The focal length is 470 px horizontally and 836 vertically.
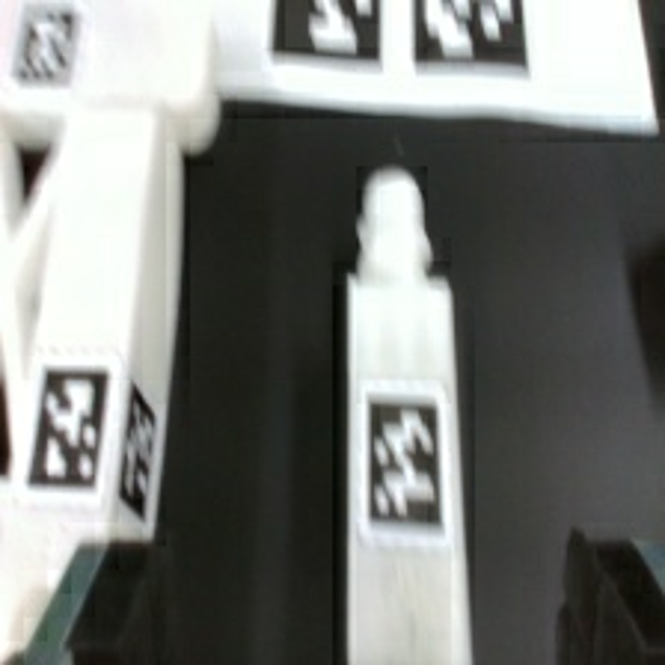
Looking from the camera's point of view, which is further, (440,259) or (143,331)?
(440,259)

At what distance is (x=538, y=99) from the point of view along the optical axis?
192 millimetres

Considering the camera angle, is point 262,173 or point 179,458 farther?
point 262,173

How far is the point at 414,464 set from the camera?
5.03 inches

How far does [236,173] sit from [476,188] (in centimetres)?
9.5

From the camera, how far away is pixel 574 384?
164 mm

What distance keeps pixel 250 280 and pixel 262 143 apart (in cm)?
3.5

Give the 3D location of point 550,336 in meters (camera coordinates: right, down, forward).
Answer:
(0.076, 0.002, 0.168)

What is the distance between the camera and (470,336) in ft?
0.55

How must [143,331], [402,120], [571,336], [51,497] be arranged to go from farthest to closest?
[402,120] > [571,336] > [143,331] > [51,497]

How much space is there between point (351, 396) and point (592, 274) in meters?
0.10

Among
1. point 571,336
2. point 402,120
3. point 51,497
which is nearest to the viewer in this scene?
point 51,497

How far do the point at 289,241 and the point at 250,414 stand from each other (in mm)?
41

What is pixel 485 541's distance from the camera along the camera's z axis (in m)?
0.15

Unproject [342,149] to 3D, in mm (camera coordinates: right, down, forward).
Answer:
(2, -40, 189)

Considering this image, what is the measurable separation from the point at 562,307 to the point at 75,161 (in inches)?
6.70

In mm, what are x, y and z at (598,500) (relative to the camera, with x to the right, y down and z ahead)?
(85, 32, 154)

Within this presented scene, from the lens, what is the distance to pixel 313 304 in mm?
173

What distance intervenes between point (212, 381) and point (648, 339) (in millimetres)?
155

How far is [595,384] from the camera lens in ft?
0.54

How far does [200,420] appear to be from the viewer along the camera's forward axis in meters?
0.16

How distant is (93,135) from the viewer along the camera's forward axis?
15.6 centimetres

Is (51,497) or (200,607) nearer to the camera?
(51,497)
